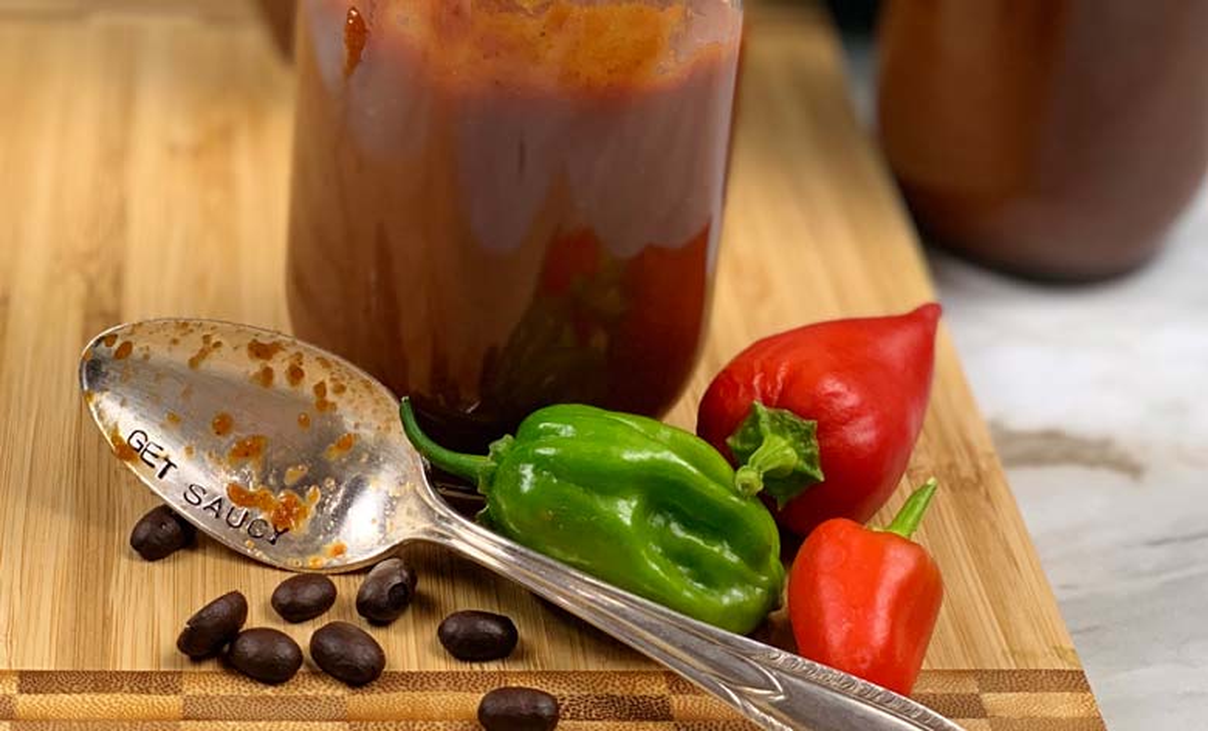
the spoon bowl at pixel (257, 442) est. width = 1.3 in.
the coffee bean at pixel (477, 635) width across = 0.3 in.
approx. length of the spoon bowl at pixel (257, 442) = 2.4 in.
